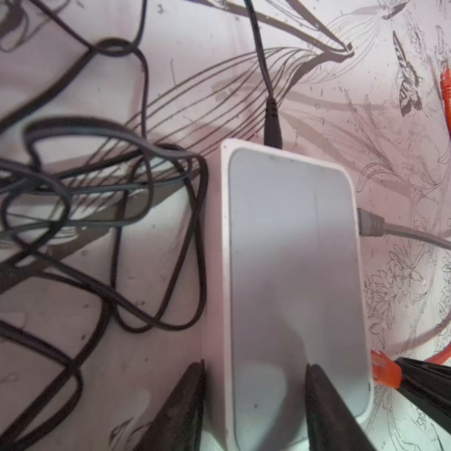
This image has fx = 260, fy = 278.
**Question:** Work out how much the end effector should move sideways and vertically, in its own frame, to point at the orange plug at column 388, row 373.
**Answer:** right 2.8 inches / down 1.4 inches

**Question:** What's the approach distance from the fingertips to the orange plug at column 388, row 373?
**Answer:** approx. 1.1 inches

